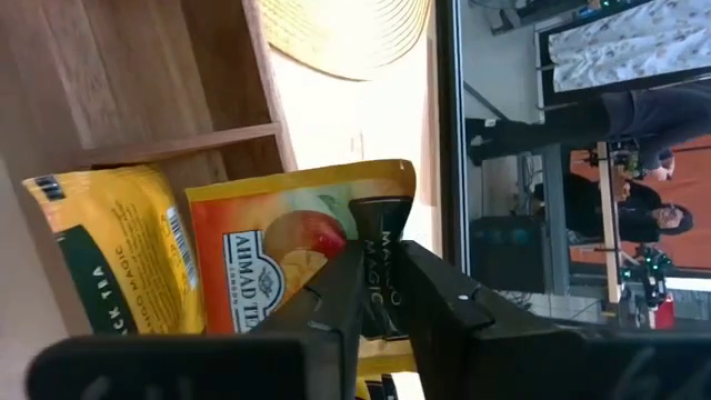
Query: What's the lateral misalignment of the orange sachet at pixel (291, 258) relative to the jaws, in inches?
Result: Left by 1.1in.
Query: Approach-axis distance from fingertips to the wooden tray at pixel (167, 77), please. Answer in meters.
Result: 0.063m.
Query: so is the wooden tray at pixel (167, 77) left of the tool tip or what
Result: Yes.
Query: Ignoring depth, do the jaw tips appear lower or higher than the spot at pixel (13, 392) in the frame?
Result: Higher.
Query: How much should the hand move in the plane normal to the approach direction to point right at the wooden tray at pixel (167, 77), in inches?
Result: Left by 3.5in, up by 2.0in.
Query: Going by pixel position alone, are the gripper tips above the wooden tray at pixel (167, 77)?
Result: No.
